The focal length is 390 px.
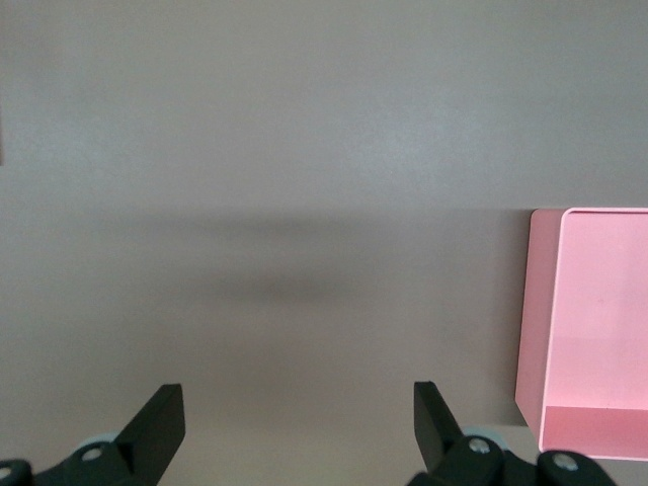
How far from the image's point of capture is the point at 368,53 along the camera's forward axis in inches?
20.80

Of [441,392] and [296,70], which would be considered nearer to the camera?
[296,70]

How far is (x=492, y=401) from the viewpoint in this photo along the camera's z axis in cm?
59.8

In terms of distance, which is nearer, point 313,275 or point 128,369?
point 313,275

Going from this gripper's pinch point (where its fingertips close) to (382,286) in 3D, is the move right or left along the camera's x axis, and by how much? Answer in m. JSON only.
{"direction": "right", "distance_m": 0.093}

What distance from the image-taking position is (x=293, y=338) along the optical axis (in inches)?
23.70

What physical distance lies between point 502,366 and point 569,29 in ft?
1.554

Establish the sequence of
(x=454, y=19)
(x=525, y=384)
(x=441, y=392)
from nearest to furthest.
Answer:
(x=454, y=19), (x=525, y=384), (x=441, y=392)

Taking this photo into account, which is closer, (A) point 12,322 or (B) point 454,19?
(B) point 454,19

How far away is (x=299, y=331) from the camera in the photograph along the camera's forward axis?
1.967 feet

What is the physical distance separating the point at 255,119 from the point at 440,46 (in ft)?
0.888

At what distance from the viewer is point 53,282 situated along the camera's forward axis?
24.10 inches

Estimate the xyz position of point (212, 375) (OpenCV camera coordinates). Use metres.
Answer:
(-0.182, 0.207, 0.620)

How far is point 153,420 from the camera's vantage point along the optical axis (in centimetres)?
12.2

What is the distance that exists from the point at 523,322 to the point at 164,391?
0.552 m

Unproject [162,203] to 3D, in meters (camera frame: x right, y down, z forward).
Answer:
(-0.244, -0.062, 0.582)

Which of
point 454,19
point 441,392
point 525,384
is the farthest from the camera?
point 441,392

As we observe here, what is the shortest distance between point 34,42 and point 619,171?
33.04 inches

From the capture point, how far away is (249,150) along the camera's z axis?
0.561 metres

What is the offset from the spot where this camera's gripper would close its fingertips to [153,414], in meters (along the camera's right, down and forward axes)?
(-0.045, -0.005, -0.039)

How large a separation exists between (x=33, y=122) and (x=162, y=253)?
0.269 m

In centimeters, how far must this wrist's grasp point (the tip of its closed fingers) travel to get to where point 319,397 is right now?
48.6

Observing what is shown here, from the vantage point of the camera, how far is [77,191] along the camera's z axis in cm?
58.7

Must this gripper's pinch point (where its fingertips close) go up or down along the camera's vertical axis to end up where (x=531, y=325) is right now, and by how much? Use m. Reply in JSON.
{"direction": "down", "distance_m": 0.052}

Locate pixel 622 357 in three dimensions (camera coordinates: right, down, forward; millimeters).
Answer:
(436, 167, 573)

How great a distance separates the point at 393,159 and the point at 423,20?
0.607ft

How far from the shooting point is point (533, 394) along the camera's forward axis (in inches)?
20.64
